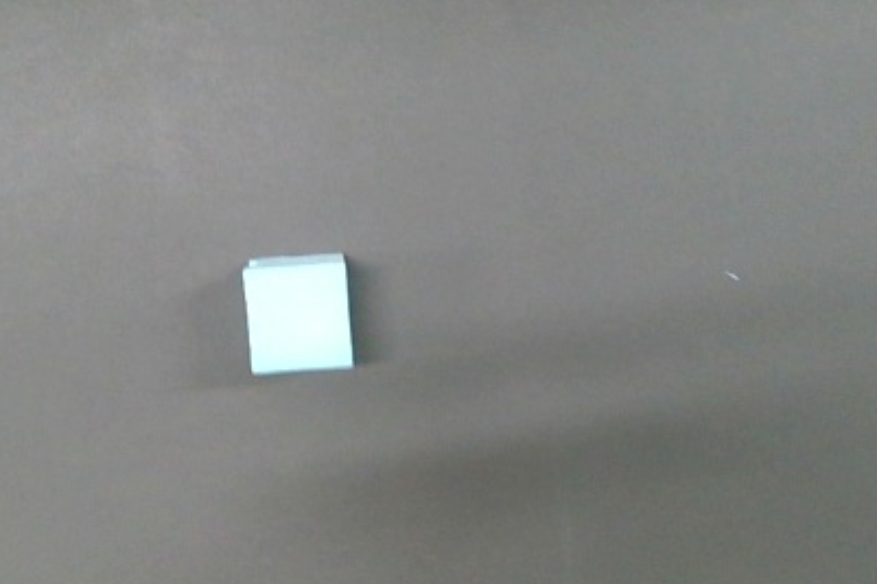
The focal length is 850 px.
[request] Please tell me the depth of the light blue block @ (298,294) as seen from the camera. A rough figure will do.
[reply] 48cm
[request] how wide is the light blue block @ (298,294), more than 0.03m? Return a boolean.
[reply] true
